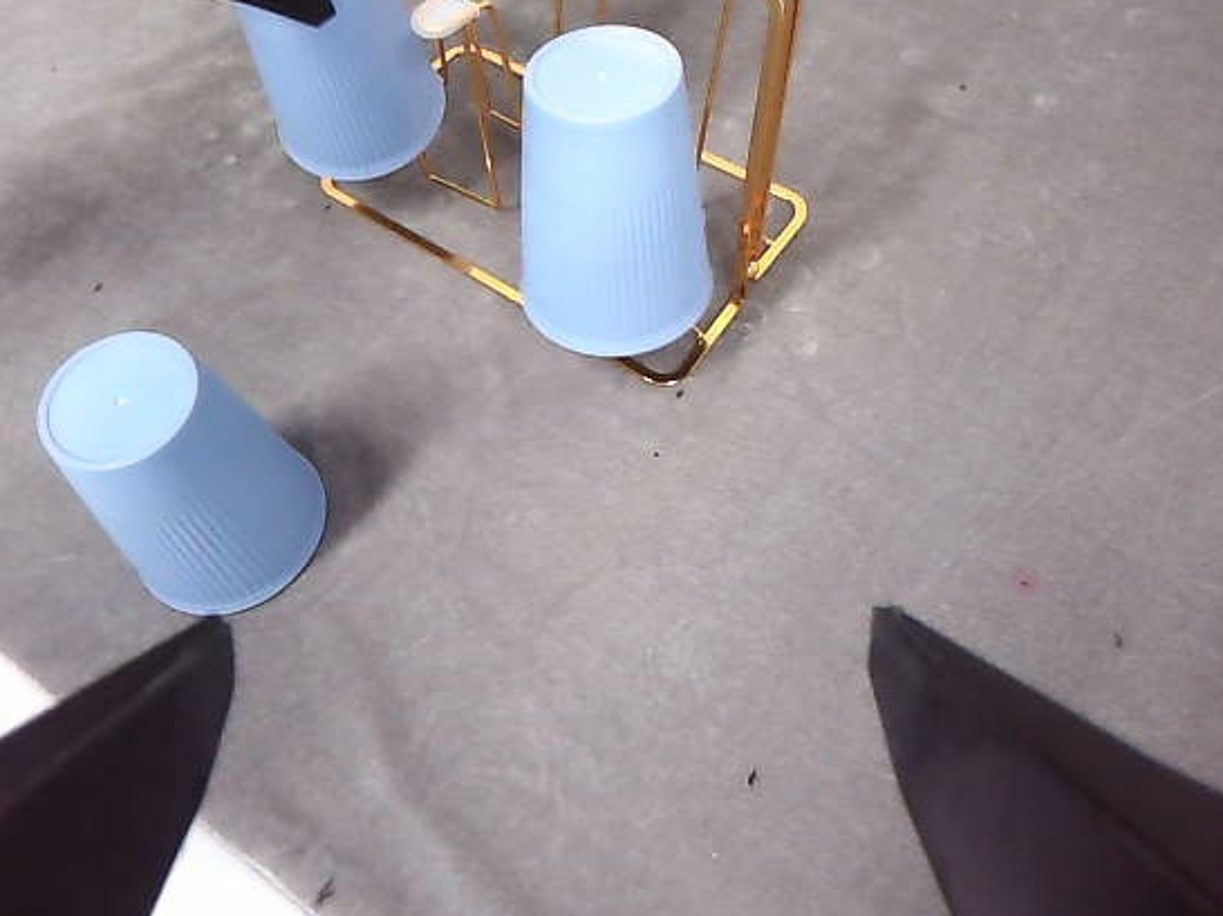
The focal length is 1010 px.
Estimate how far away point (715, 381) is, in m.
0.46
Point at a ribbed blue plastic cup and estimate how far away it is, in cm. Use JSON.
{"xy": [198, 489], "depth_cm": 36.1}
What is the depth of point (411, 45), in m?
0.44
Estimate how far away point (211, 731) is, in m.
0.12
